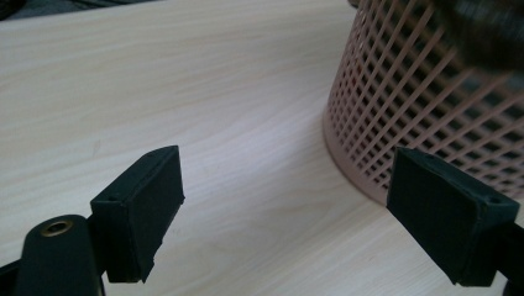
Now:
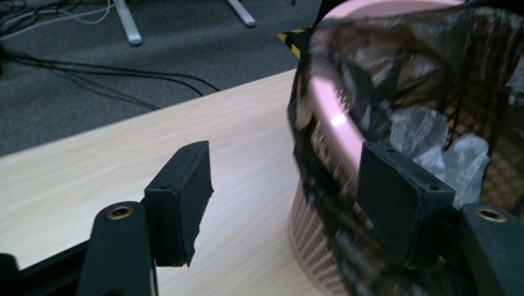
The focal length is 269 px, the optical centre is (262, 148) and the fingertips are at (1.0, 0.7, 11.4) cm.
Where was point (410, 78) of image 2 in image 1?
out of view
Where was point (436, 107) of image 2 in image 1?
out of view
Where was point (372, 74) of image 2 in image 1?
out of view
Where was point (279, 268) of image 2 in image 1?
[308, 160]
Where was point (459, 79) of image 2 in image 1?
out of view
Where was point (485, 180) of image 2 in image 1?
out of view
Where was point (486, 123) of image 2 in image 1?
out of view
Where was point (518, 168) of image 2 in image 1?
out of view
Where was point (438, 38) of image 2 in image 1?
out of view
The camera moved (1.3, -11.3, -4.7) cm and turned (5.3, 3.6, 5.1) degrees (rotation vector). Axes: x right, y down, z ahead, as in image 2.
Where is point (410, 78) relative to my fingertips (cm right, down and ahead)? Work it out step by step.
In image 1: out of view, so can't triangulate
Depth ≈ 25.0 cm
Right of the camera ≈ 14.0 cm
Down from the camera ≈ -6.6 cm
From the fingertips = (right, down, depth) - fingertips = (14.0, -6.6, 25.0) - (1.0, 0.7, 11.4) = (13.0, -7.3, 13.6) cm
Would closing now pinch that exact spot? no
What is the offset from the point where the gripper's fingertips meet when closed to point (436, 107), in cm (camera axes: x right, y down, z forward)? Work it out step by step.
In image 1: out of view, so can't triangulate
Depth ≈ 26.8 cm
Right of the camera ≈ 17.6 cm
Down from the camera ≈ -4.1 cm
From the fingertips = (right, down, depth) - fingertips = (17.6, -4.1, 26.8) - (1.0, 0.7, 11.4) = (16.6, -4.8, 15.4) cm
Would closing now pinch that exact spot? no
